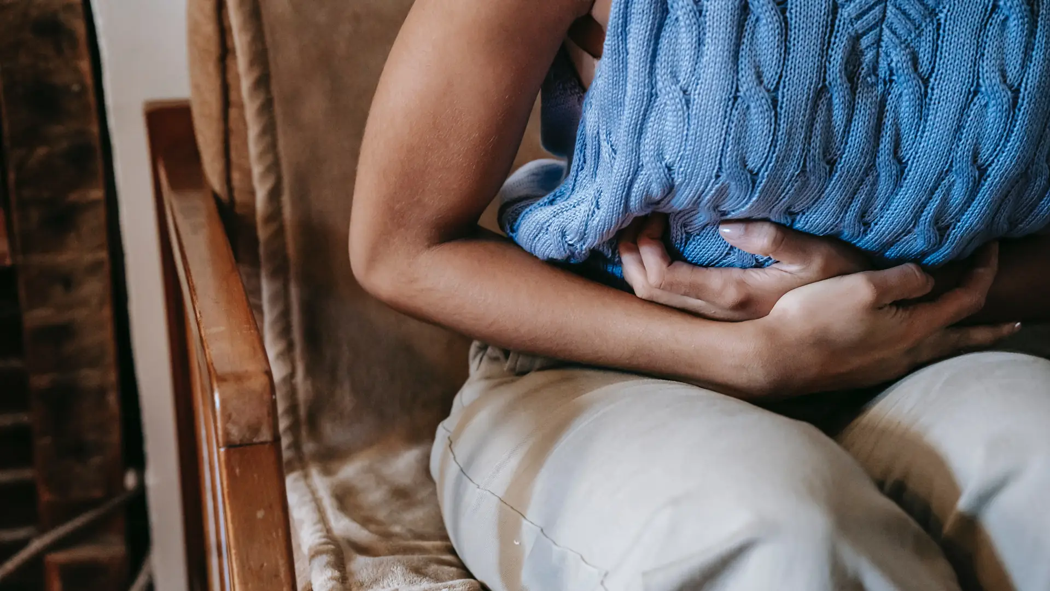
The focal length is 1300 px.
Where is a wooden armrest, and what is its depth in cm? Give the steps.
Location: (217, 303)
Edges: (173, 145), (255, 442)
Span in pixels = √((255 - 173)² + (442 - 145)²) = 308 px
True span ≈ 19.0 cm
Distance = focal length · true span / span in pixels = 1300 · 19.0 / 308 = 80.2 cm
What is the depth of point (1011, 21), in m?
0.744
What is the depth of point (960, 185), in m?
0.759
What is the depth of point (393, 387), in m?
1.046
